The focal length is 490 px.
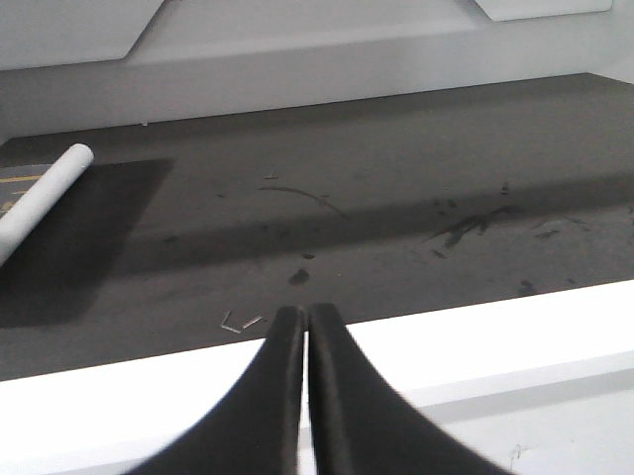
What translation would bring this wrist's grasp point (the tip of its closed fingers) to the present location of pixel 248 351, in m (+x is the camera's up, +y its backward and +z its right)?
(-0.065, -0.222, -0.041)

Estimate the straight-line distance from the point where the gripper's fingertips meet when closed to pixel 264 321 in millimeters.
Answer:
289

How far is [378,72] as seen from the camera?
101.1cm

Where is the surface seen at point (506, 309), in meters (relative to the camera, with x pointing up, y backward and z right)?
(-0.069, -0.365, 0.149)

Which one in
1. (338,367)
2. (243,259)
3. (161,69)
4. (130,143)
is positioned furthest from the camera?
(161,69)

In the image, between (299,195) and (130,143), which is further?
(130,143)

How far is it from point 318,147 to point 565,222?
0.38 meters

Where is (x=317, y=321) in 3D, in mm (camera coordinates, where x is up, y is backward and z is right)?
(-23, -106, 3)

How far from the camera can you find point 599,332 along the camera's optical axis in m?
0.34

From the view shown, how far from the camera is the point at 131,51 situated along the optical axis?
3.029ft

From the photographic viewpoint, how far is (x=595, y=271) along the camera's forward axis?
0.43m

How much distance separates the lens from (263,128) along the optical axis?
2.953 feet

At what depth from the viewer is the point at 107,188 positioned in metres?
0.69

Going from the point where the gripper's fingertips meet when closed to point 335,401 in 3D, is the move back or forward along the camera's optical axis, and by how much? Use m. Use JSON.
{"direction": "back", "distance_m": 0.044}

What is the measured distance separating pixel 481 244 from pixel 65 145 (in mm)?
752

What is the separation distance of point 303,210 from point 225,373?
0.28 meters

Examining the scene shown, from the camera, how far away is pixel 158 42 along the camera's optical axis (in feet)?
3.03

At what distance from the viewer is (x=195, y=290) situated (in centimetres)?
44.7

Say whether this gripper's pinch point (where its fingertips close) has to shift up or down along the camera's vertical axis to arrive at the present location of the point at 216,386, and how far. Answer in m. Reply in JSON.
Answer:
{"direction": "down", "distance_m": 0.081}

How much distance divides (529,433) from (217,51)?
82.6 centimetres

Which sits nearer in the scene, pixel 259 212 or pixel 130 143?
pixel 259 212

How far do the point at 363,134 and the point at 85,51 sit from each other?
0.53m

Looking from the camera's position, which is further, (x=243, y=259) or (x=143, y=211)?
(x=143, y=211)

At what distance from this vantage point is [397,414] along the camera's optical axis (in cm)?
7.2

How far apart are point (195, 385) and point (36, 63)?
80.6 centimetres

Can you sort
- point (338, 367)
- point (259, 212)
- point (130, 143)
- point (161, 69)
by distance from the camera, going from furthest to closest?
1. point (161, 69)
2. point (130, 143)
3. point (259, 212)
4. point (338, 367)

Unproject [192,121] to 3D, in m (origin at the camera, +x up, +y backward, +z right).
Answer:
(0.189, -0.973, -0.225)
